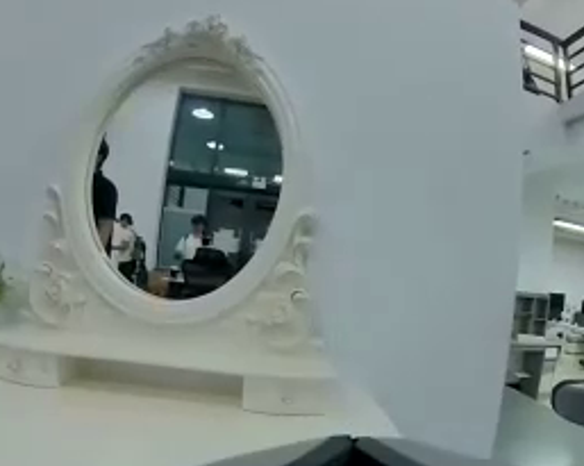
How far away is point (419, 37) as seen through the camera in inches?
35.91

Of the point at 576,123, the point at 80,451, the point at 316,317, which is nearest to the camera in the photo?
the point at 80,451

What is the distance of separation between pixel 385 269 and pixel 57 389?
0.801 m

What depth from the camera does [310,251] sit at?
0.828m

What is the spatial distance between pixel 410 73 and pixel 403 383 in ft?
2.816

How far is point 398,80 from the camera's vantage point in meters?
0.891

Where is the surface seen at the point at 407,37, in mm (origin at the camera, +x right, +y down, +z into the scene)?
(318, -582, 908)

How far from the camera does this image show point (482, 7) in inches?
37.66

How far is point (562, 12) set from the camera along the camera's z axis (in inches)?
114.18

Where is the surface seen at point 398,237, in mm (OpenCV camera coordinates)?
(273, 9, 850)

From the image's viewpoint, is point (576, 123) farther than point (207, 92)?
Yes

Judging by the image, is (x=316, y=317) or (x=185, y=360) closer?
(x=185, y=360)

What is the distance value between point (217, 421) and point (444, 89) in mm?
1019

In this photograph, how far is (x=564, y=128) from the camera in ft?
9.504

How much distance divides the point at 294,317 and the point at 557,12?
182.07 inches

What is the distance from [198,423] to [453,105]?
3.344ft

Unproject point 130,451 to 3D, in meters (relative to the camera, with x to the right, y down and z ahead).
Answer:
(-0.266, 0.332, 0.465)

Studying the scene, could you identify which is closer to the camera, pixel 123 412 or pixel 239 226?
pixel 123 412

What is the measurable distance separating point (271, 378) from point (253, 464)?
60.3 cm

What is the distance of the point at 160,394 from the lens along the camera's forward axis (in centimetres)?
68.9

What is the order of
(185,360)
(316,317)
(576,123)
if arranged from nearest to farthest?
1. (185,360)
2. (316,317)
3. (576,123)

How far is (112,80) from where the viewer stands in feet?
2.645

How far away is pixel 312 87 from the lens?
86.5 centimetres
